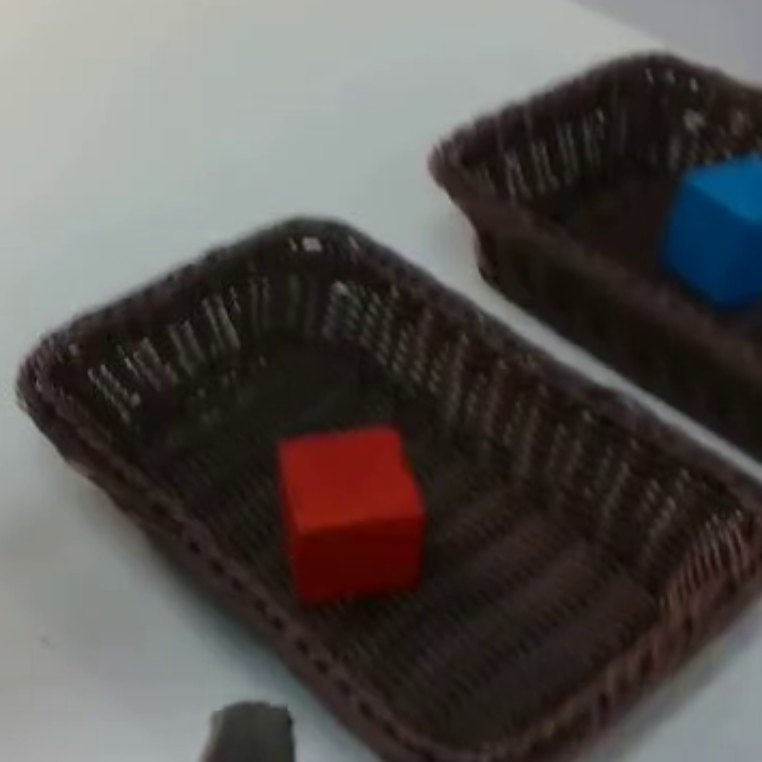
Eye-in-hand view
- the red cube seen at (353, 499) vs the blue cube seen at (743, 230) farther: the blue cube
- the red cube seen at (353, 499) real width: 5.3 cm
